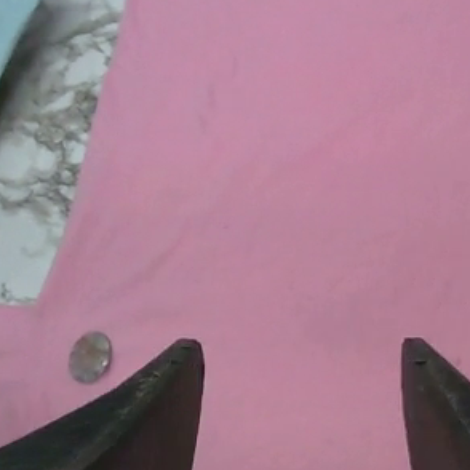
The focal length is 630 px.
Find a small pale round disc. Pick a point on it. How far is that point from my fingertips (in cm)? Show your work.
Where the fingertips would meet: pixel (299, 353), depth ≈ 14.9 cm
Small pale round disc: pixel (91, 350), depth ≈ 53.3 cm
Forward = object depth - fingertip depth = 53.3 - 14.9 = 38.4 cm
Right of the fingertips ≈ -19.3 cm
Down from the fingertips ≈ 4.9 cm
Distance = √(forward² + right² + down²) = √(38.4² + (-19.3)² + 4.9²) = 43.3 cm
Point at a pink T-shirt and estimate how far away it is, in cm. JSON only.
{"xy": [350, 138], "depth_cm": 49.0}
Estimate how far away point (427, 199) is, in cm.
45.1
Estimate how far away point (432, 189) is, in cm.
45.1
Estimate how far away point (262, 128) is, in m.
0.527
